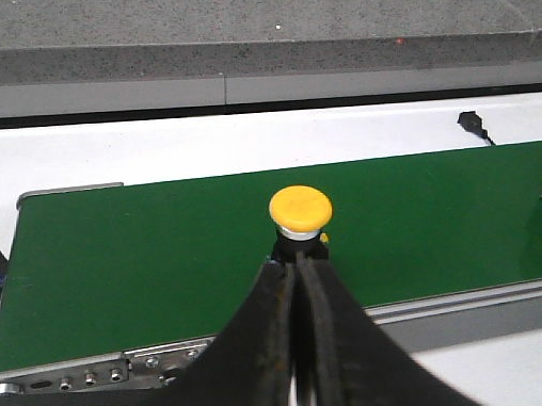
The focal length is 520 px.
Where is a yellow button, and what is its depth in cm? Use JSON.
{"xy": [299, 208], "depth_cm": 29.5}
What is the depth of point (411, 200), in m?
0.43
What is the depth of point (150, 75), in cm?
56.7
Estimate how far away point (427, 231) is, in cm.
40.6
